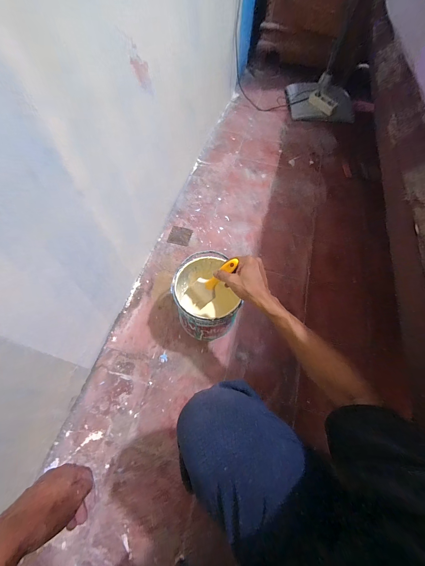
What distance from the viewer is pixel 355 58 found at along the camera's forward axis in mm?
1185

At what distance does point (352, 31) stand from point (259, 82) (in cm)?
51.0

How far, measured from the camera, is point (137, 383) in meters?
0.646

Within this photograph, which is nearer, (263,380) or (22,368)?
(22,368)

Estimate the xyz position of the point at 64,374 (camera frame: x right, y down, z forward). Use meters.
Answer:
(-0.334, 0.208, 0.536)

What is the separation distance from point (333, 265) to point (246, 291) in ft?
1.835

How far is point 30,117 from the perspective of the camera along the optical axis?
0.334 m

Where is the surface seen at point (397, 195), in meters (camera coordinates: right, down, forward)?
(0.389, -0.184, 0.497)

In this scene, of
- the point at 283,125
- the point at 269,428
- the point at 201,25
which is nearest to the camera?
the point at 269,428

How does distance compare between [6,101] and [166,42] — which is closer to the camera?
[6,101]

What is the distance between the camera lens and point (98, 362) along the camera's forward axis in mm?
662

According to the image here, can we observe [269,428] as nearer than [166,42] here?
Yes

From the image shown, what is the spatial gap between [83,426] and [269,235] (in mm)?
828

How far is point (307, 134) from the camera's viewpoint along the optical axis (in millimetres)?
1215

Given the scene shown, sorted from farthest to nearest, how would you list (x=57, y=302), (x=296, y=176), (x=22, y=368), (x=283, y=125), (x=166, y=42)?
(x=283, y=125), (x=296, y=176), (x=166, y=42), (x=57, y=302), (x=22, y=368)

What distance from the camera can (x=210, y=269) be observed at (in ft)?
2.186

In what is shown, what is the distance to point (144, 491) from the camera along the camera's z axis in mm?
537

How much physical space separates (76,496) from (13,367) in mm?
235

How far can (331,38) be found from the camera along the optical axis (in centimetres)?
117.2

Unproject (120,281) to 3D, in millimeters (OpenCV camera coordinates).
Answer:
(-274, -5, 708)

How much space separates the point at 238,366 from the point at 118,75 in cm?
73.3

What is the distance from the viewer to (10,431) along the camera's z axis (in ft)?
1.350

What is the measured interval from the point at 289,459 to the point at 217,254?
0.474 metres
